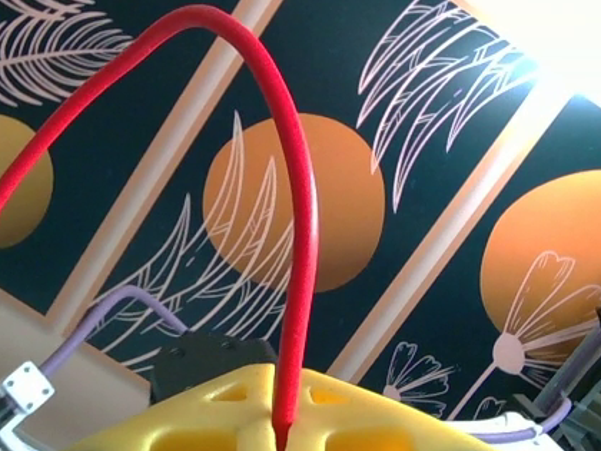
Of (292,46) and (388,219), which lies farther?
(388,219)

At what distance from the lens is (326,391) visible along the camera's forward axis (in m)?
0.084

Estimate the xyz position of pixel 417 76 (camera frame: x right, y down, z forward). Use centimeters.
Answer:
(13.9, -17.8, 67.8)

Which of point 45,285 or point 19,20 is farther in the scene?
point 45,285

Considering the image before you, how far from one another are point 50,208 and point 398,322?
47.0 cm

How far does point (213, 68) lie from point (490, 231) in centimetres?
39.8

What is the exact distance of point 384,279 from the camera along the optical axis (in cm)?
73.8

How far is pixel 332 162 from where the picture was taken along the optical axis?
69.9cm

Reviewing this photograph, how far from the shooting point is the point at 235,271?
72.8cm

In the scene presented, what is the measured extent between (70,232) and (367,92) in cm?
41.2

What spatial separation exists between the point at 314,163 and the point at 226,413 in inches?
24.87

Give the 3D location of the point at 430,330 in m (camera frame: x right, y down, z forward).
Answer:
(0.167, 0.134, 0.756)

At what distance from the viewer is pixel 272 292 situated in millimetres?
736

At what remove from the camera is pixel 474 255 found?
73.4 cm

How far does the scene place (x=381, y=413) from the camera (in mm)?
77

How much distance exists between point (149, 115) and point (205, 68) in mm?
90

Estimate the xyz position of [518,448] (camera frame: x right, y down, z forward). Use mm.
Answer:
(157, 161, 429)

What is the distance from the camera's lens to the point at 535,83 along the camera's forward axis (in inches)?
26.96

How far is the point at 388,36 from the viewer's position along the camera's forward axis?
66.5 centimetres

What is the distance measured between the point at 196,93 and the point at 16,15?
0.777 ft

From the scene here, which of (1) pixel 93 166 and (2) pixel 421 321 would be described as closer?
(1) pixel 93 166
